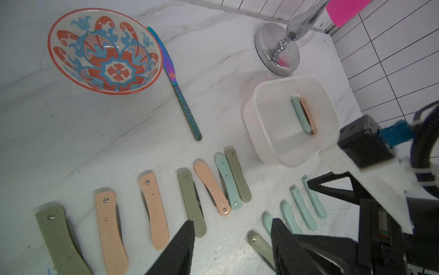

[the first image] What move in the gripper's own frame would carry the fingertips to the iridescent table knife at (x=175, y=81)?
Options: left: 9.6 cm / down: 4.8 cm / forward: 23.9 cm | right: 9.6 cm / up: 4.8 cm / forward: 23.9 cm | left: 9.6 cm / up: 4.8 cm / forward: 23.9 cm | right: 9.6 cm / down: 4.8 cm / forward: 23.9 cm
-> left: 9.6 cm / up: 4.8 cm / forward: 23.9 cm
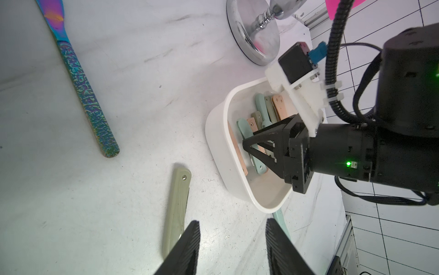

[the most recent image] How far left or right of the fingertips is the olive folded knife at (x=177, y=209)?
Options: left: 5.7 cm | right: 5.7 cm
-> left: 5.7 cm
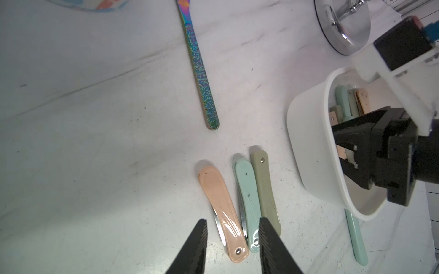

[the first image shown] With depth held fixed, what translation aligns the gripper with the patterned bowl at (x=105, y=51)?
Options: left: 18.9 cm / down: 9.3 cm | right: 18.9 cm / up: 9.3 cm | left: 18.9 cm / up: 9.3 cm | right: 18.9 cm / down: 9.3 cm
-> left: 18.9 cm / up: 9.3 cm
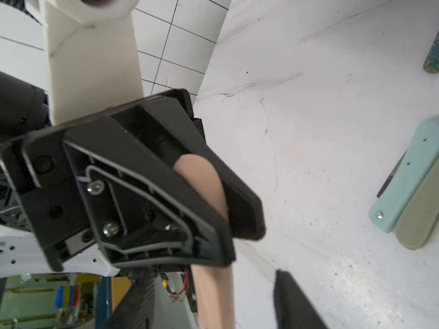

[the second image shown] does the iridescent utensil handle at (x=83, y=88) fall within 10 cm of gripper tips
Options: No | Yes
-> No
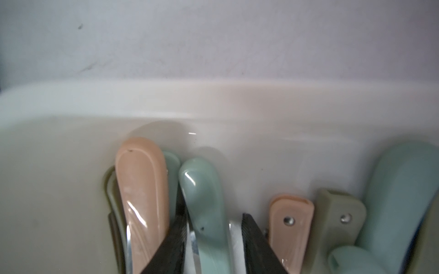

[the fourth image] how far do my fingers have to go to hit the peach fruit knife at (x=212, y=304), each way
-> left: 0.1 cm / down: 1.6 cm / forward: 0.4 cm
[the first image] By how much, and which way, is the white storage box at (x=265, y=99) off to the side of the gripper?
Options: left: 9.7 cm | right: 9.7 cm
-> right: 9.7 cm
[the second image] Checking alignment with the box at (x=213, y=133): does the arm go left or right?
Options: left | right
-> left
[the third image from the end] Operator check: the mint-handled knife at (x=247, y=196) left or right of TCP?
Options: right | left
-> right
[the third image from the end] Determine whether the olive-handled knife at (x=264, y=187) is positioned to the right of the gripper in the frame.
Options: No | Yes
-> Yes
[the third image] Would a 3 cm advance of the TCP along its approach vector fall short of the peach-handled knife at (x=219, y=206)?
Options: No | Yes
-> Yes
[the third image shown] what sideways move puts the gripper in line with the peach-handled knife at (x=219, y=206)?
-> left: 0.7 cm
